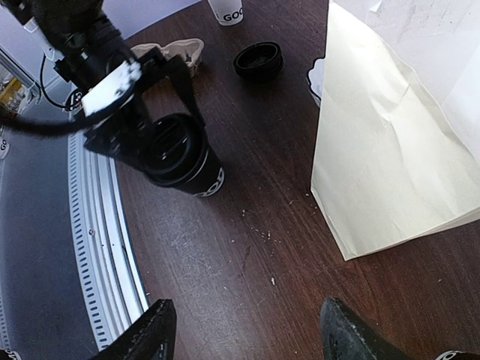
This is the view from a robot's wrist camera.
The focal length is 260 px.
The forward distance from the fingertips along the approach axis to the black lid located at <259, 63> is 41.9 centimeters.
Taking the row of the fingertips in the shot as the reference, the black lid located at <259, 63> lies above it.
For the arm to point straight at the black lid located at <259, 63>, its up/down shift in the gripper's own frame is 10.5 centimeters up.
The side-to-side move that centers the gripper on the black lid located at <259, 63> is 2.5 centimeters right.
